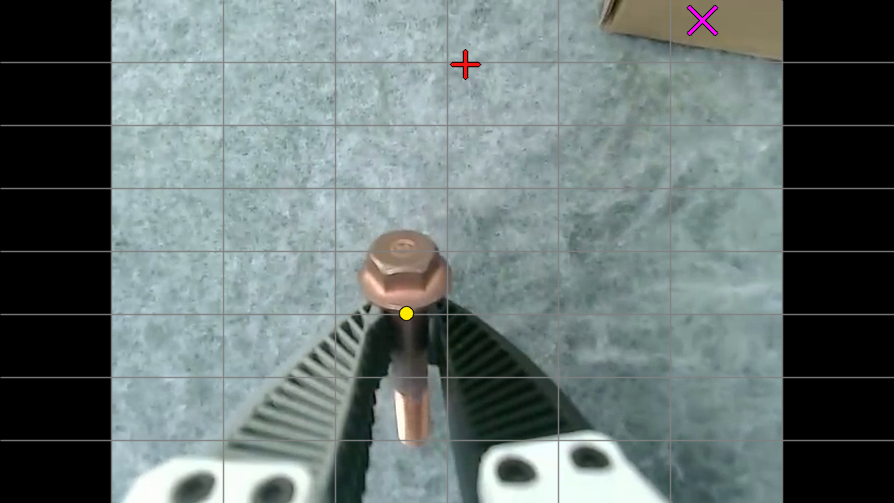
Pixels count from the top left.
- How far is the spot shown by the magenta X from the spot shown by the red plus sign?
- Roughly 8 cm in a straight line.
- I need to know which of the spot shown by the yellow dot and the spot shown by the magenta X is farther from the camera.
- The spot shown by the magenta X sits farther back.
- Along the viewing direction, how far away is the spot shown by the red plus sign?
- The camera is 17 cm from the spot shown by the red plus sign.
